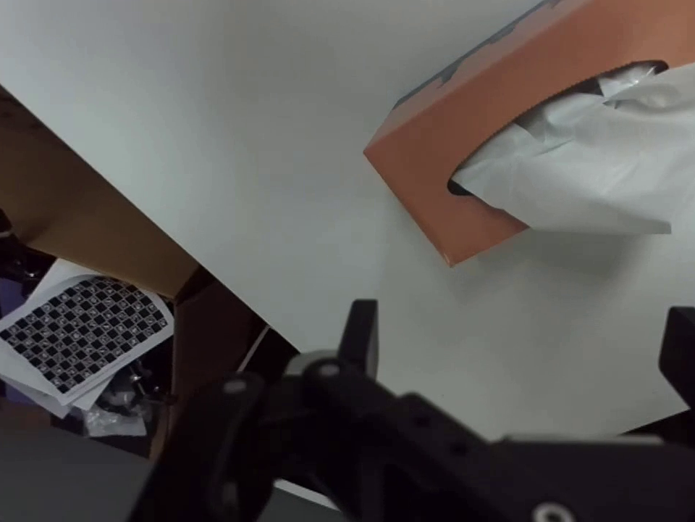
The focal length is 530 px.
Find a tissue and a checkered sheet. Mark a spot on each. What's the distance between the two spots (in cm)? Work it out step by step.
Tissue: at (609, 159), depth ≈ 30.3 cm
Checkered sheet: at (84, 337), depth ≈ 110.8 cm
Difference across the image ≈ 84.0 cm
Depth difference = 110.8 - 30.3 = 80.5 cm
Total distance = √(difference across the image² + depth difference²) = √(84.0² + 80.5²) = 116.3 cm
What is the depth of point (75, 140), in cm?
56.9
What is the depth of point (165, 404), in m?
1.22
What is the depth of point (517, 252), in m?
0.55
